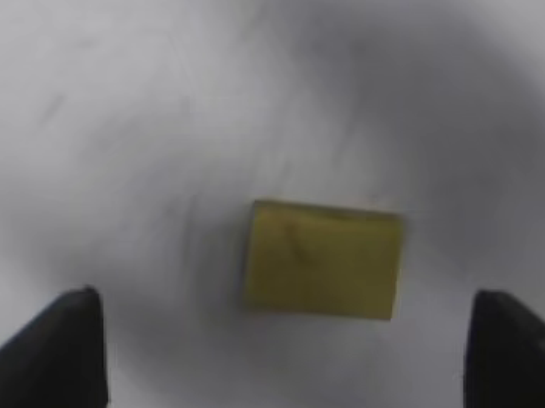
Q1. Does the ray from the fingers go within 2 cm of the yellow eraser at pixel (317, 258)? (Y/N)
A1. Y.

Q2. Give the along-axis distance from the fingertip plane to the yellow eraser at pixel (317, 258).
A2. 4.3 cm.

